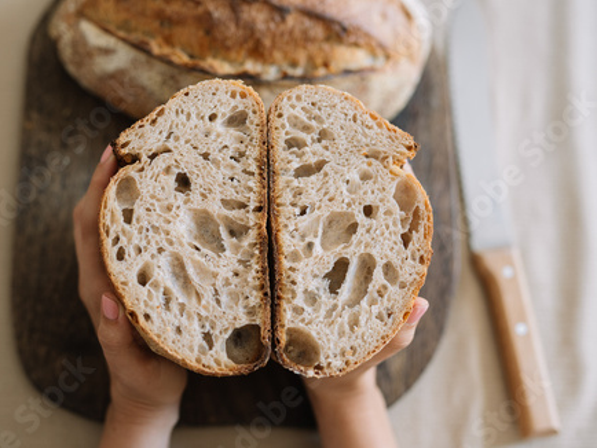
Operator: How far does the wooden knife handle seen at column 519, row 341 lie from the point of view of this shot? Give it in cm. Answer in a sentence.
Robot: The estimated depth of the wooden knife handle seen at column 519, row 341 from the camera is 52.4 cm.
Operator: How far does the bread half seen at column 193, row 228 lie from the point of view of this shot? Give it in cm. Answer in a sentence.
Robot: The estimated depth of the bread half seen at column 193, row 228 from the camera is 40.9 cm.
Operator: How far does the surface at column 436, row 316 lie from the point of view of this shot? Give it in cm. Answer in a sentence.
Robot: The estimated depth of the surface at column 436, row 316 from the camera is 52.2 cm.
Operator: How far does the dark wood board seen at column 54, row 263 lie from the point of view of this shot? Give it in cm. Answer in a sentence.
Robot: The estimated depth of the dark wood board seen at column 54, row 263 from the camera is 51.1 cm.
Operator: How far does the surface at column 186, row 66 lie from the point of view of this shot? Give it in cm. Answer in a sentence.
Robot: The estimated depth of the surface at column 186, row 66 from the camera is 47.5 cm.
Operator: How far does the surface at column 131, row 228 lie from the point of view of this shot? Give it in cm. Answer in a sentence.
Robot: The estimated depth of the surface at column 131, row 228 from the camera is 39.9 cm.
